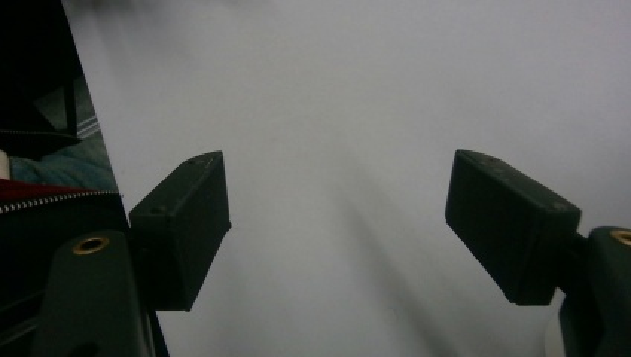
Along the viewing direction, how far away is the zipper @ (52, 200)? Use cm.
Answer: 21.0
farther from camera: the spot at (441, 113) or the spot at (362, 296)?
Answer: spot at (441, 113)
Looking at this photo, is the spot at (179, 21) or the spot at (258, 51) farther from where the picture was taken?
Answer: spot at (179, 21)
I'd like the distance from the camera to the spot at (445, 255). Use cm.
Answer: 15.5
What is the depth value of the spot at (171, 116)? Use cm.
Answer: 23.7
